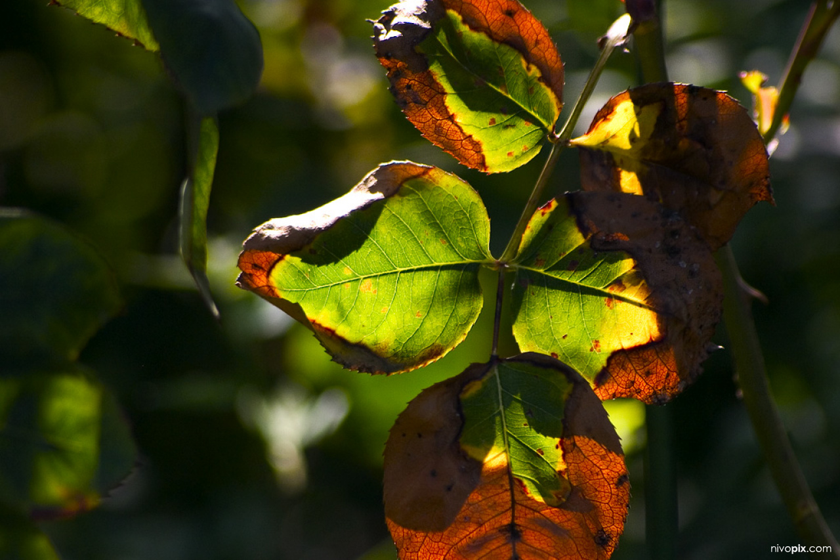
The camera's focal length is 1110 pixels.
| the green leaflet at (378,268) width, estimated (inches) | 1.2 |
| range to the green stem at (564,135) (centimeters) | 18.4 |
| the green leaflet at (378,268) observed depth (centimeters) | 17.3 |
